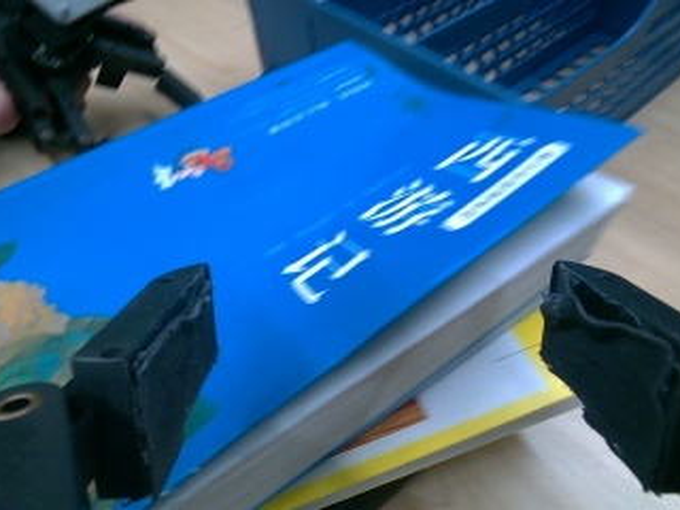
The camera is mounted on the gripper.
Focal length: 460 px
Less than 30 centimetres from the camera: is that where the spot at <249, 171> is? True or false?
True.
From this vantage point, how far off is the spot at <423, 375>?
15.7 centimetres.
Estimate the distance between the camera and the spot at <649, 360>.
6.7 centimetres.
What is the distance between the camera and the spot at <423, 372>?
15.6 centimetres.
